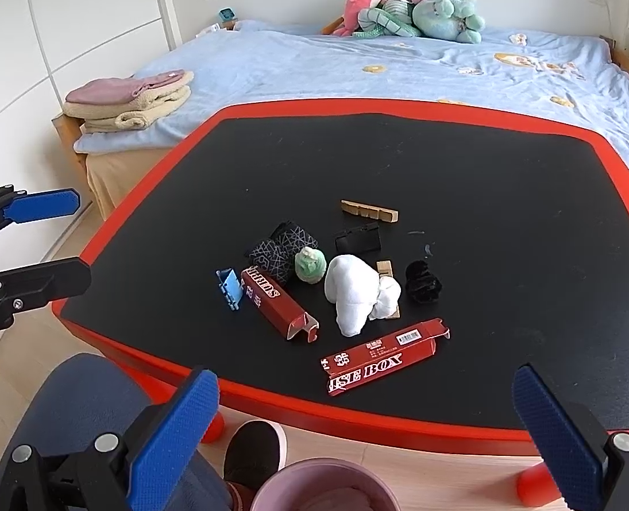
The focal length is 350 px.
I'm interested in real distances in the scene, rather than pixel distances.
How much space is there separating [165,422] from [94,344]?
315 millimetres

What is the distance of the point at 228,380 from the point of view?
0.252m

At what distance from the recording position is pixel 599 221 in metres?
0.295

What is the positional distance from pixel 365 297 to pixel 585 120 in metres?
0.760

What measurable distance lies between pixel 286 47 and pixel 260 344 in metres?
1.259

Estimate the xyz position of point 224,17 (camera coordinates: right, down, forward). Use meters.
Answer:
(-0.530, -1.275, 1.555)

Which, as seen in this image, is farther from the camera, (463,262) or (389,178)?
(389,178)

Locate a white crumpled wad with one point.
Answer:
[361,291]

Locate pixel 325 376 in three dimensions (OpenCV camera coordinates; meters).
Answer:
(0.006, 0.086, 0.242)

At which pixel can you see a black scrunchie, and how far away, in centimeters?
(423,282), 25.9 centimeters

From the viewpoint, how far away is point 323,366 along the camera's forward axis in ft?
0.760

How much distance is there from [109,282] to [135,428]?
1.102 feet

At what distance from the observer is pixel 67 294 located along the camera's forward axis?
133mm

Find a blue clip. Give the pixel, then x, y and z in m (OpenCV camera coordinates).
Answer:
(230, 288), at (-0.070, 0.027, 0.288)

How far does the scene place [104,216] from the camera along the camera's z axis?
1085 mm

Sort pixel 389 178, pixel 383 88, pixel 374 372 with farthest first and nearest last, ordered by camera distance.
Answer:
pixel 383 88
pixel 389 178
pixel 374 372

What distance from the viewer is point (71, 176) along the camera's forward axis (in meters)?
1.322

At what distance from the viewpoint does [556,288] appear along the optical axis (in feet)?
0.827

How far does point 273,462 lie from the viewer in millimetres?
586

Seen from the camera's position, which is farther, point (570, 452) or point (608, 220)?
point (608, 220)
